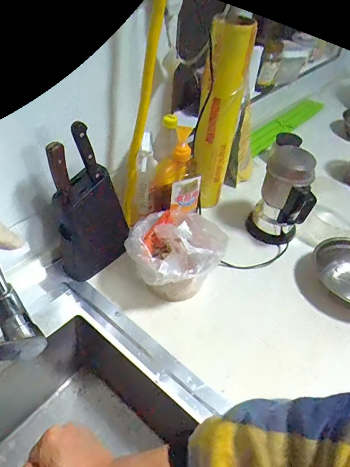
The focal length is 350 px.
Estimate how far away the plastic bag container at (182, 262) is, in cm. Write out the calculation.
Opposite edges: (209, 220), (155, 293)
Real size ≈ 17.7 cm
Size in pixels = √((209 - 155)² + (293 - 220)²) = 91 px
Depth = focal length × real size / size in pixels = 350 × 17.7 / 91 = 68.1 cm
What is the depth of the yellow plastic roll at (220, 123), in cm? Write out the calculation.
Opposite edges: (236, 16), (203, 208)
Real size ≈ 41.7 cm
Size in pixels = √((236 - 203)² + (208 - 16)²) = 195 px
Depth = focal length × real size / size in pixels = 350 × 41.7 / 195 = 74.8 cm
